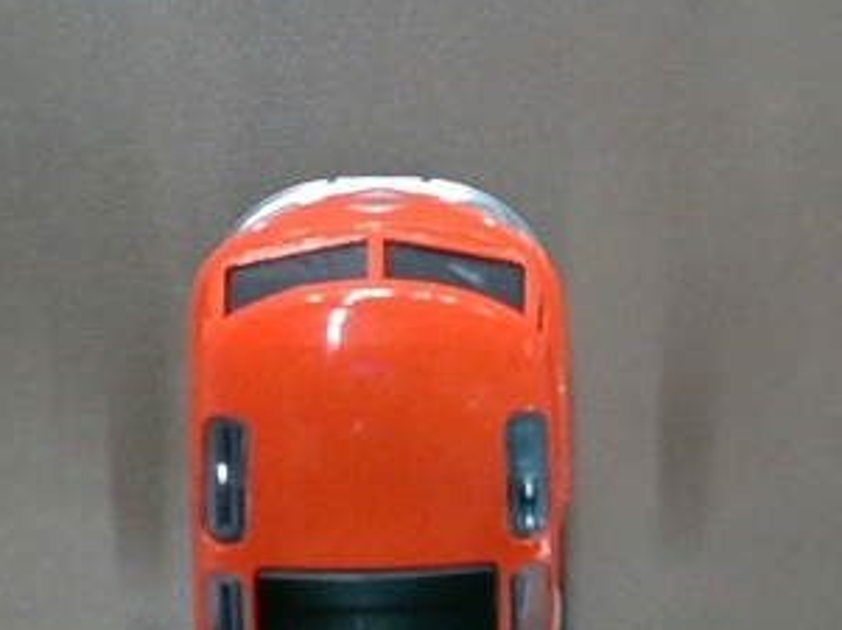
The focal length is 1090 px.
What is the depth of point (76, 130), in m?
0.17
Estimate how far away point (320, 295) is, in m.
0.12
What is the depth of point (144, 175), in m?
0.17
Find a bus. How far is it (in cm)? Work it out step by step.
Pixel: (379, 343)
Opposite edges: (194, 554), (560, 554)
Size in pixels = 560 - 194 = 366 px
True size ≈ 4.3 cm
Distance from the camera = focal length * true size / size in pixels = 1090 * 4.3 / 366 = 12.8 cm
